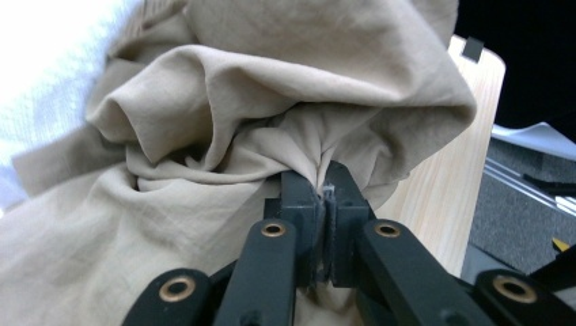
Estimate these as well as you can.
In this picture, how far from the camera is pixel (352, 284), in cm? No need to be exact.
8 cm
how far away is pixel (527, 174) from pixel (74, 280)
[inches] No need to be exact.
59 in
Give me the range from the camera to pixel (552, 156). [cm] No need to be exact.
126 cm
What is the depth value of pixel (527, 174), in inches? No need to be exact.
46 in
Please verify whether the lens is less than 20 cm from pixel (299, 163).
Yes
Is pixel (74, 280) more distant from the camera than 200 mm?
No
